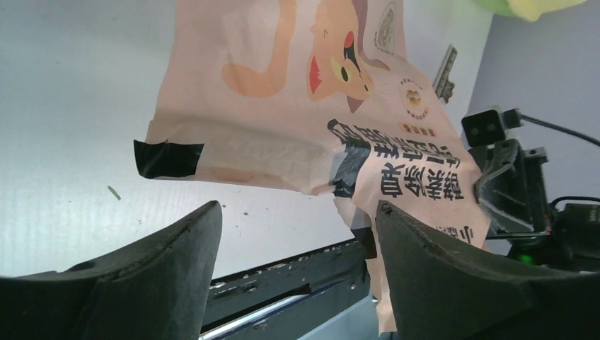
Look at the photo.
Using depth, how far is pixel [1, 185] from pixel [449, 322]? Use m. 0.211
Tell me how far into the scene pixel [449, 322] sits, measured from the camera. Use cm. 7.6
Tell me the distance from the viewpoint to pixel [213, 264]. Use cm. 13.5
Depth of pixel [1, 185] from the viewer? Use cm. 15.6
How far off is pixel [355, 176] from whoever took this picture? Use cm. 15.7
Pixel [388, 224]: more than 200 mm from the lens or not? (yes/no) No
